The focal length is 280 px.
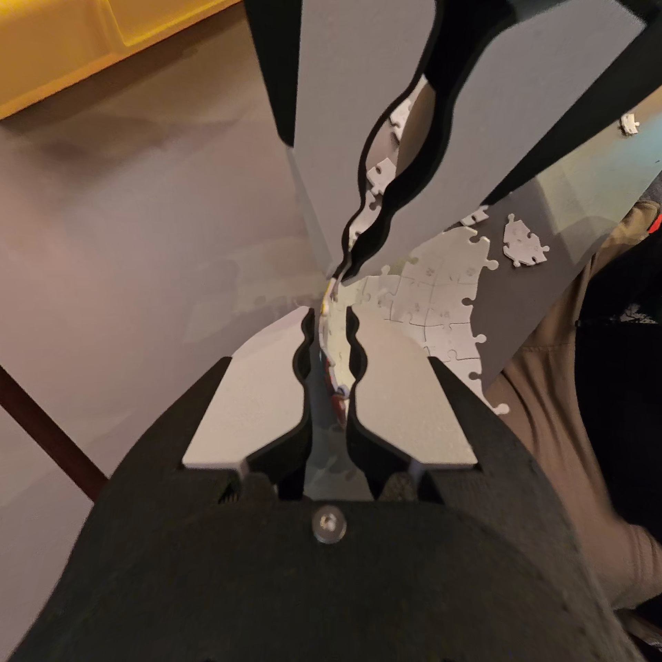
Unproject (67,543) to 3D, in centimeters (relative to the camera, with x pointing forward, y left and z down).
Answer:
(12.8, 12.1, 9.8)

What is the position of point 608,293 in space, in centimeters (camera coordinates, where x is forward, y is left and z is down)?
(28.2, -28.2, -3.8)

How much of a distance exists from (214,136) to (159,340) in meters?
0.122

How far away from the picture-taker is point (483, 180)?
76 mm

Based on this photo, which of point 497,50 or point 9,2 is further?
point 9,2

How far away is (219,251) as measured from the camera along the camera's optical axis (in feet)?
0.513

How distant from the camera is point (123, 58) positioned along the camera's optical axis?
0.146 meters

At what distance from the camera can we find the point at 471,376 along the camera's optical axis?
0.178 metres

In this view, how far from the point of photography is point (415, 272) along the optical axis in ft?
0.579

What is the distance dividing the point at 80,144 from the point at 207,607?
19.6cm

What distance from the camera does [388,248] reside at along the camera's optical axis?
9.9 centimetres

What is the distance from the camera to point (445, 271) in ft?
0.569

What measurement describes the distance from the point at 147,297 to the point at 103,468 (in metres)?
0.082

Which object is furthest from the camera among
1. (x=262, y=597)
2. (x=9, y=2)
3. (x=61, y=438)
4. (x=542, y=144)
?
(x=61, y=438)

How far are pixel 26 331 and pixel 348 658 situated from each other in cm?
16.7

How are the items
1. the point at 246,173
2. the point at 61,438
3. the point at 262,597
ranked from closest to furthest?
the point at 262,597 → the point at 61,438 → the point at 246,173

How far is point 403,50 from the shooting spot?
0.180 ft

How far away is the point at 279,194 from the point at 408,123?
0.290 feet

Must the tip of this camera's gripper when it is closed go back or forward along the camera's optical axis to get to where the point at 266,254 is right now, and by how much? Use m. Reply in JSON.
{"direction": "forward", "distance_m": 0.023}

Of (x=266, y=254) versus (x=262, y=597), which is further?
(x=266, y=254)

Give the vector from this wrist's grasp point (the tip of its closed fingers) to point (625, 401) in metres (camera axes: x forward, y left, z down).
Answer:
(0.096, -0.252, 0.070)

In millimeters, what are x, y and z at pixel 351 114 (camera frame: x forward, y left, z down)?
(65, -5, -51)

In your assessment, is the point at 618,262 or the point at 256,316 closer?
the point at 256,316

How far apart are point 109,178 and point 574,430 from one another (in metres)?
0.417

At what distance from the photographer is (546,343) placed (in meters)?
0.318

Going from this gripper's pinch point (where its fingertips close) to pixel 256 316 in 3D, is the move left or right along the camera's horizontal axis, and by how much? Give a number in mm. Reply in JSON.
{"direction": "left", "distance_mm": 43}

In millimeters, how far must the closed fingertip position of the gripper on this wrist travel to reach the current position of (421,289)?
72
